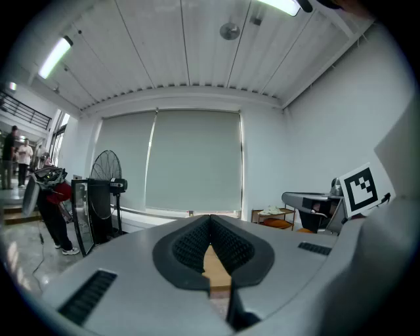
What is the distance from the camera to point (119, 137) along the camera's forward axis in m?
1.953

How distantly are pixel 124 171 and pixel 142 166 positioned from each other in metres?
0.517

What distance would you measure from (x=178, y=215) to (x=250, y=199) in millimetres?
1524

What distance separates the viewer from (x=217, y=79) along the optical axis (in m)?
1.693

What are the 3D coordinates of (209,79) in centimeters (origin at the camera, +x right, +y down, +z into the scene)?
(-1.5, -182.0, 167.7)

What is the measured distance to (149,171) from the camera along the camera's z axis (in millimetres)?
1899

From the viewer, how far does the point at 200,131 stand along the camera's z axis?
6.757 ft

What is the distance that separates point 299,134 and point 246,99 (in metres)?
1.433

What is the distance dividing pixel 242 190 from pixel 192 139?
1485mm

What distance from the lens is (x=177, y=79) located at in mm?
1630

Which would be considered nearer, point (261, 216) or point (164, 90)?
point (261, 216)

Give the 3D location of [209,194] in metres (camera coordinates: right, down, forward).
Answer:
(-0.015, 0.543, 1.913)

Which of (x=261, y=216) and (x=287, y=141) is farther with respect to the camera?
(x=287, y=141)

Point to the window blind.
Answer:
[193,160]

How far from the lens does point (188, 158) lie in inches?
77.73

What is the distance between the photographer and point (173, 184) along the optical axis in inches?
74.61

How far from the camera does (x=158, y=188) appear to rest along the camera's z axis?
1.866 metres
